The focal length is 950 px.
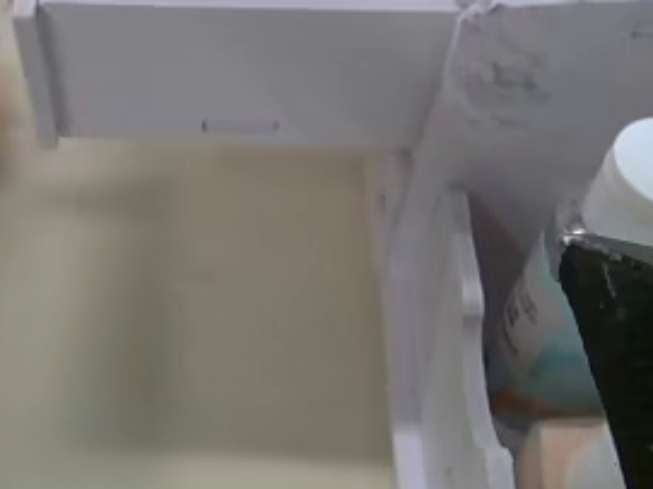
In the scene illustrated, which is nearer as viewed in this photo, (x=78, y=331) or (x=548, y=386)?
(x=548, y=386)

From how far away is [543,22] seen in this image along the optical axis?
0.208 meters

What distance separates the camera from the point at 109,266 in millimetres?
301

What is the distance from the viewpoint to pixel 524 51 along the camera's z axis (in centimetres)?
21.4

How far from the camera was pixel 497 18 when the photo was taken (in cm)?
20.6

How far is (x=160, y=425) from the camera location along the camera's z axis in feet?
0.895

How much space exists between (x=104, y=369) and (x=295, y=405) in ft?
0.188

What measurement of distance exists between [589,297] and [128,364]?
0.202 metres

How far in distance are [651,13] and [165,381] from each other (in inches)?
6.40

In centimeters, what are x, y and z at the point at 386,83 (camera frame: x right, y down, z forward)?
(1.4, -3.9, 23.3)

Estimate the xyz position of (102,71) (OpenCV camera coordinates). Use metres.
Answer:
(-0.055, -0.043, 0.228)

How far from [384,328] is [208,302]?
0.178 feet

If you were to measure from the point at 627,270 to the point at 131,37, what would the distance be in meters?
0.154

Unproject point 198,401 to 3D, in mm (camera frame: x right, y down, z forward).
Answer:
(-38, 46, 279)

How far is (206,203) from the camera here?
319mm

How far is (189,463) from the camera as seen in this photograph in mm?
268

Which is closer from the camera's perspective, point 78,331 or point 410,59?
point 410,59

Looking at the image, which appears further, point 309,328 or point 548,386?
point 309,328

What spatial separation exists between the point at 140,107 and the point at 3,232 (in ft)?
0.308

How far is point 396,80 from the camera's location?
0.232 metres

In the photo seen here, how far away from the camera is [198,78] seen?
0.758 feet
